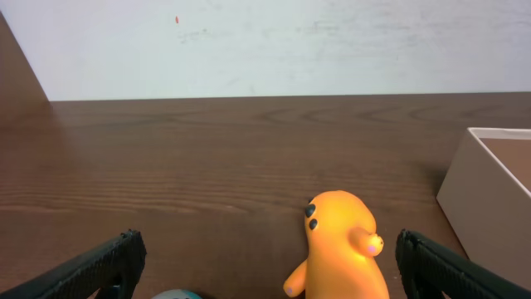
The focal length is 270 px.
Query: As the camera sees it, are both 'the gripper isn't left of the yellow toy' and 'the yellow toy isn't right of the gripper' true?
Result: no
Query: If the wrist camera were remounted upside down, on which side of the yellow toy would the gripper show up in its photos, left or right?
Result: right
